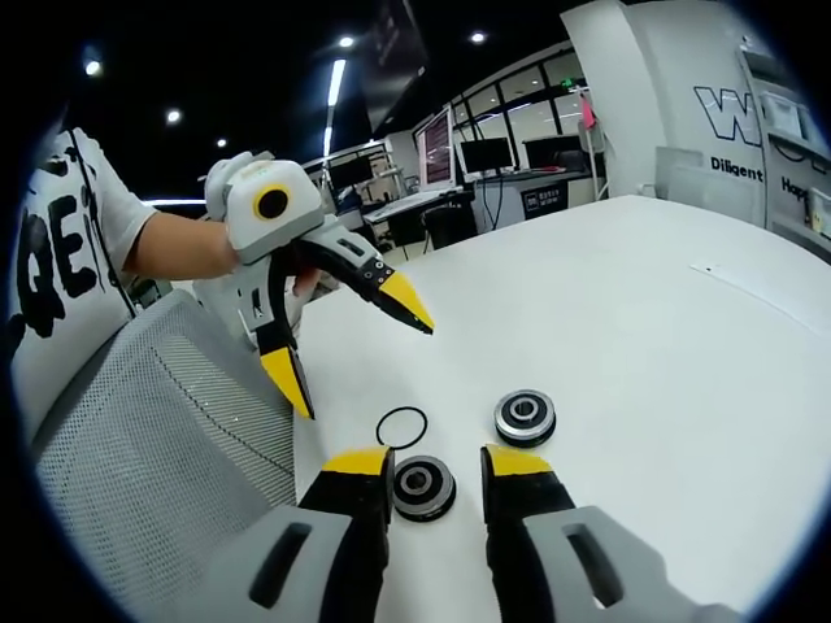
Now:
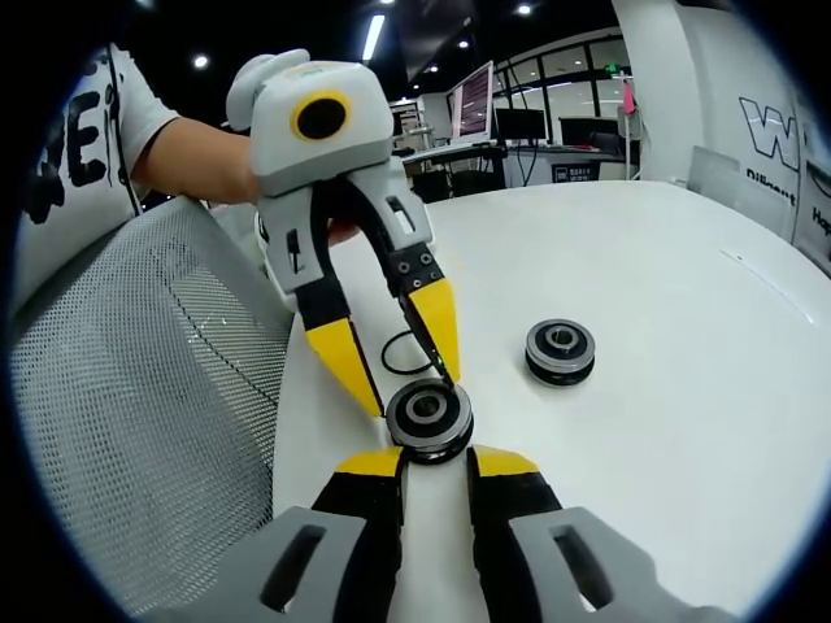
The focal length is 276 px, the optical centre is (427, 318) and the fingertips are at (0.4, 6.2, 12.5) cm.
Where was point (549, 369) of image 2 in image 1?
[516, 438]
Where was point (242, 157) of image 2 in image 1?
[220, 240]
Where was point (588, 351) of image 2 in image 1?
[549, 415]
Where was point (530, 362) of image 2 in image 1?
[499, 433]
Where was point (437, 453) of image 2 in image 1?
[427, 515]
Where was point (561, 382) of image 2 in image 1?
[529, 444]
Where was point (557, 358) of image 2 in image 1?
[522, 428]
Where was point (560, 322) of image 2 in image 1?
[522, 393]
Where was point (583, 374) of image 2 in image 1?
[548, 434]
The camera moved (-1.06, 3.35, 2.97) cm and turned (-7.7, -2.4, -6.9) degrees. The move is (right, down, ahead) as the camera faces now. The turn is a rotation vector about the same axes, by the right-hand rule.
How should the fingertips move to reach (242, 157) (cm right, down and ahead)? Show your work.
Same point in image 1: (220, 240)
Lens distortion: too large to triangulate
Depth by eye: about 16.0 cm
Right of the camera: about -15.3 cm
Down from the camera: about -13.4 cm
From the fingertips = (right, down, depth) - fingertips = (-15.3, -13.4, 16.0) - (0.4, 6.2, 12.5) = (-15.7, -19.6, 3.5) cm
Between the fingers? no
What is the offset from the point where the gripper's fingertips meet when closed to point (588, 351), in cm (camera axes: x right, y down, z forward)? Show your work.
Same point in image 1: (549, 415)
Lens distortion: too large to triangulate
Depth by eye: about 13.3 cm
Right of the camera: about 8.9 cm
Down from the camera: about 1.8 cm
From the fingertips = (right, down, depth) - fingertips = (8.9, 1.8, 13.3) - (0.4, 6.2, 12.5) = (8.5, -4.4, 0.8) cm
Between the fingers? no
